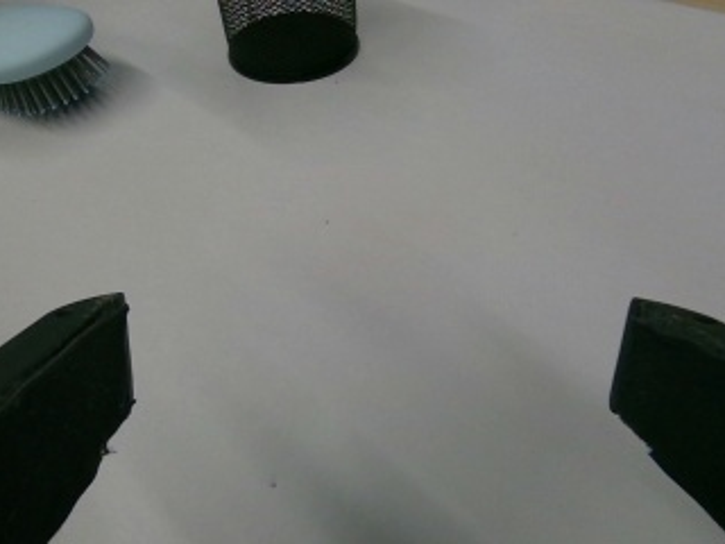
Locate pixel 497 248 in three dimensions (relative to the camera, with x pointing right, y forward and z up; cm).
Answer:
(5.3, 20.1, 0.9)

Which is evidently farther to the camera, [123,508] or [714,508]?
[123,508]

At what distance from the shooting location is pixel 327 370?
16.8 centimetres

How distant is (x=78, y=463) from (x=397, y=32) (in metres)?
0.315

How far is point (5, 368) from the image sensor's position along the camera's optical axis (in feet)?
0.192

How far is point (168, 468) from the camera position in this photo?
0.148 meters

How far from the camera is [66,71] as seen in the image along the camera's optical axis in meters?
0.272

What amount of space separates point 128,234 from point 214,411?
0.324 feet

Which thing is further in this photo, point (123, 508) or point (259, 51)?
point (259, 51)

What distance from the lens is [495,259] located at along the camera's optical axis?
0.198m

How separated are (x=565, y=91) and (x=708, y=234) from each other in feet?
0.354

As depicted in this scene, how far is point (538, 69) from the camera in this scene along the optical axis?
28.5 cm

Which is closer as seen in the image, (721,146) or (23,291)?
(23,291)

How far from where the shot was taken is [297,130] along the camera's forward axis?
0.837 feet

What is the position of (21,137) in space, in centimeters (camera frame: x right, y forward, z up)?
(-19.3, 26.1, 7.7)

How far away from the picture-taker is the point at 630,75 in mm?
278

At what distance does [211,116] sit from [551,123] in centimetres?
17.8

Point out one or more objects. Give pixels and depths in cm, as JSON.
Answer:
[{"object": "cup", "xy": [288, 35], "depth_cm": 27.7}, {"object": "hairbrush", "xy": [10, 46], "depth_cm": 25.2}]
